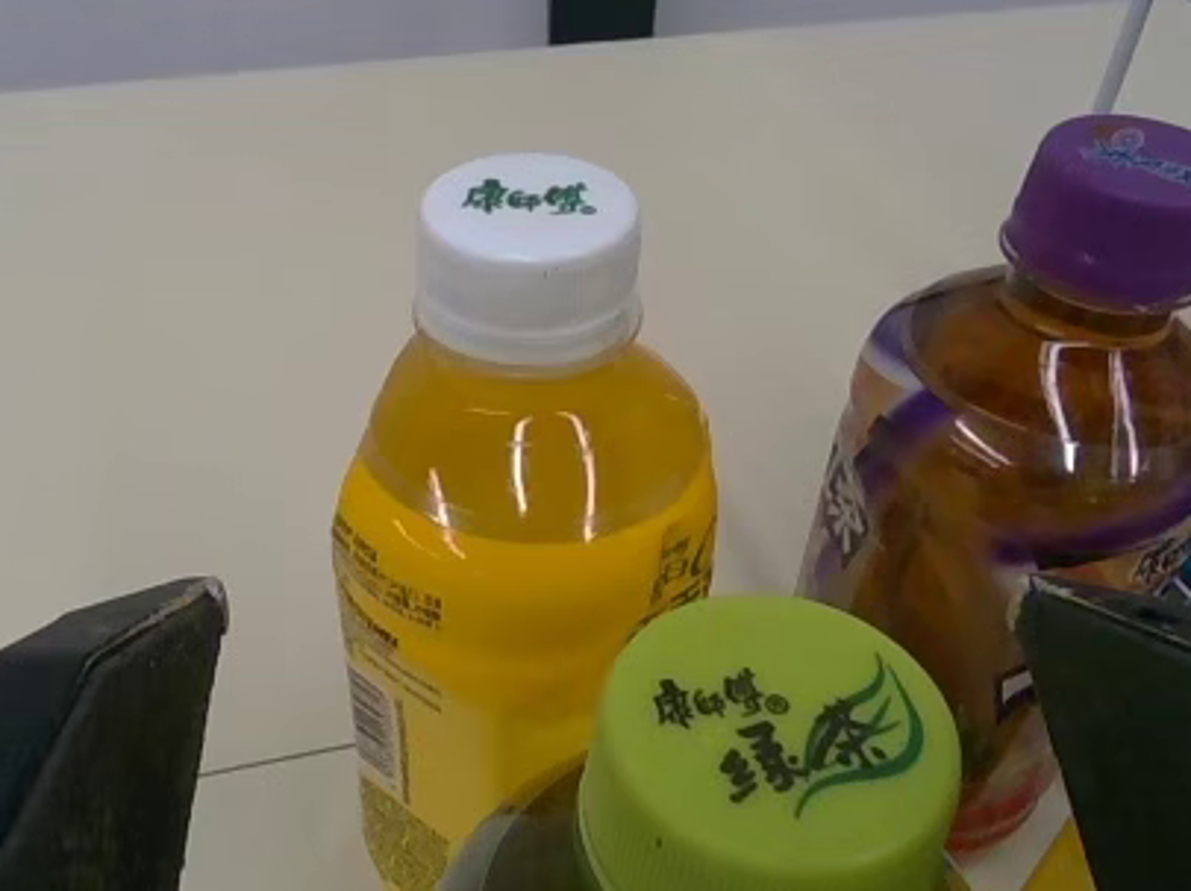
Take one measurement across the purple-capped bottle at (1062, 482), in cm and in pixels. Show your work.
Physical size ≈ 6.0 cm
Endpoints: (861, 362), (1184, 555)
Size in the image = √((1184 - 861)² + (555 - 362)²) = 376 px
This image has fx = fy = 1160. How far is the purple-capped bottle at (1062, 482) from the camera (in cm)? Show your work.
Depth = focal length · physical size / size in the image = 1160 · 6.0 / 376 = 18.5 cm
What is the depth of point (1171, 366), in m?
0.178
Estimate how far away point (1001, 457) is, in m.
0.182
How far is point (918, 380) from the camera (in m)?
0.190
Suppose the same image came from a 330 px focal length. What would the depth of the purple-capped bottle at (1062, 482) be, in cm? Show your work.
Depth = focal length · physical size / size in the image = 330 · 6.0 / 376 = 5.3 cm
